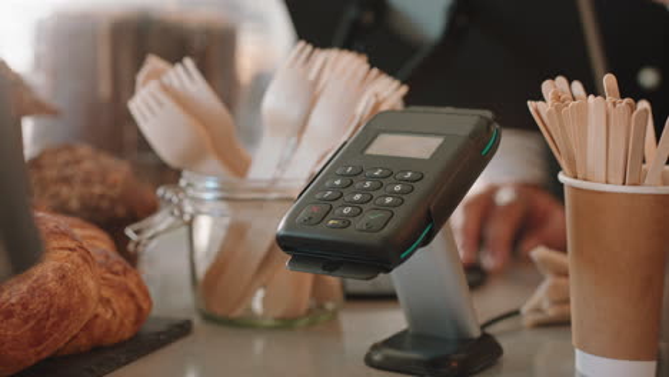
**From end to end, how long is the card payment terminal, in cm?**
I'd guess 12.6 centimeters.

**gripper aperture needed for the wooden stirrer stick near [636, 147], in cm?**
It's about 0.6 centimeters across.

**How far away does the card payment terminal sit from the point where this was shot, in cm?**
The camera is 75.4 centimeters from the card payment terminal.

**Tell me how far into the scene the croissant near [113, 294] sits, measured from the camera. [cm]**
It's about 83.3 centimeters away.

**Before I do anything, I need to know how wide the card payment terminal is. [cm]**
6.5 centimeters or so.

